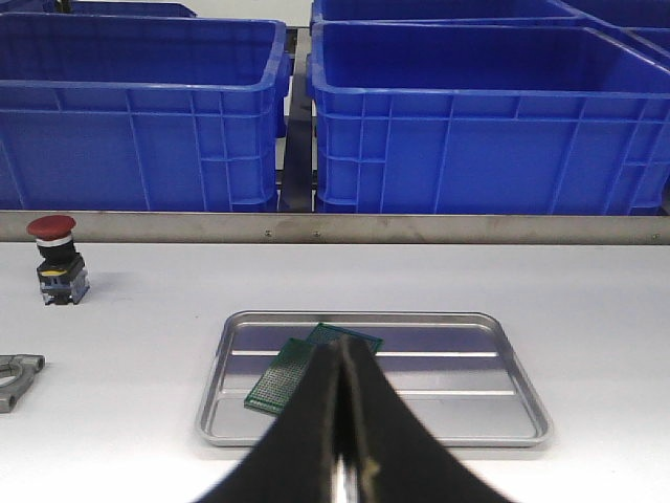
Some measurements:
**Point 132,453 or point 31,189: which one is farther away from the camera?**
point 31,189

**For this image, determine the depth of point 538,329. I need it in m. Leave out the unit.**
0.452

**how far apart point 253,155 and point 648,379
I need it in m. Leave out the unit.**
0.415

**Distance, point 638,353 to point 31,189 (m)? Leave out the unit.**
0.621

